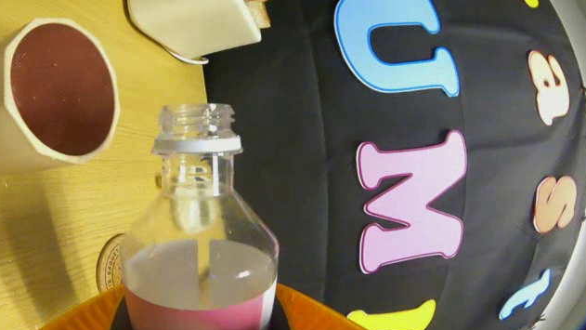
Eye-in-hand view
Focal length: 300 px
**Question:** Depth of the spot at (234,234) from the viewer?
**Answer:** I'd estimate 97 mm.

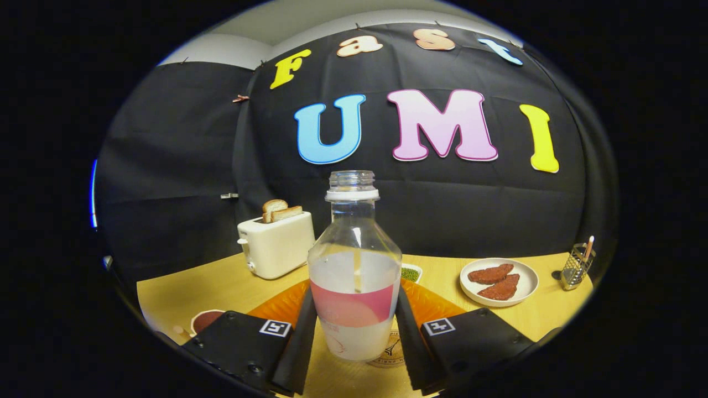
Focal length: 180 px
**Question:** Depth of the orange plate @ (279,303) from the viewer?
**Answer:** I'd estimate 92 mm.

